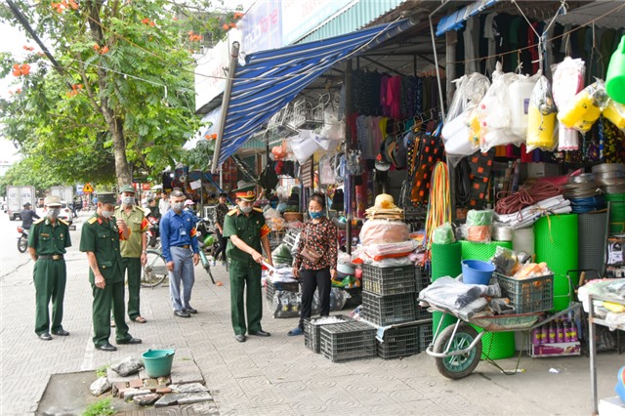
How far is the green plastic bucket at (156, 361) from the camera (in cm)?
581.6
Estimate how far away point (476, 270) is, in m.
5.387
